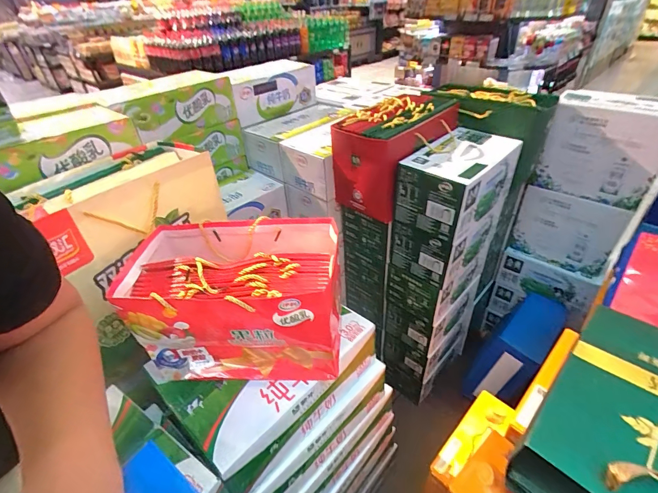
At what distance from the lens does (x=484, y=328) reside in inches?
58.13

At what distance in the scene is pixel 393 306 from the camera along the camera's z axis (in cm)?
104.0

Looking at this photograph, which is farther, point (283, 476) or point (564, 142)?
point (564, 142)

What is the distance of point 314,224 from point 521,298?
1.104 metres

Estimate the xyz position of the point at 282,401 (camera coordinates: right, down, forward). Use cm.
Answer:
(-7.2, 24.2, 53.5)

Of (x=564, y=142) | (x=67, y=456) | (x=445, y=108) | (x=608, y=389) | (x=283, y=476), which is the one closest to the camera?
(x=67, y=456)

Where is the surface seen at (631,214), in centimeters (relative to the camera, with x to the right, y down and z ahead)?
(92.2, -9.6, 104.6)

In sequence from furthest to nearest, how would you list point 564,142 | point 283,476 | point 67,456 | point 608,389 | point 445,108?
point 564,142 → point 445,108 → point 283,476 → point 608,389 → point 67,456

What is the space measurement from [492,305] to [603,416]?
1.031m

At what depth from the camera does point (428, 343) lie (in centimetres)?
101.4

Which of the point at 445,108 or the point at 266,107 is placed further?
the point at 266,107

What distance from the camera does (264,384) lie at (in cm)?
56.1

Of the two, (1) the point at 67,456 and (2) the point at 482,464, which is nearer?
(1) the point at 67,456

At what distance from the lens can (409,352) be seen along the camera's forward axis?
108.7cm

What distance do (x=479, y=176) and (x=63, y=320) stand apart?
734 mm

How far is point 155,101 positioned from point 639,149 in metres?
1.364

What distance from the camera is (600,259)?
113.4cm

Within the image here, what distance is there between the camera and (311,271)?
0.499 m

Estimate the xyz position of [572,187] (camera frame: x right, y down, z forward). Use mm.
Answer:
(785, -191, 1106)

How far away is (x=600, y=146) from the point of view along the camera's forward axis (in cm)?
105.5

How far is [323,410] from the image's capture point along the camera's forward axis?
606 mm

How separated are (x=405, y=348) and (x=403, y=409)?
1.019ft

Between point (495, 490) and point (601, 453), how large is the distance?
0.156m
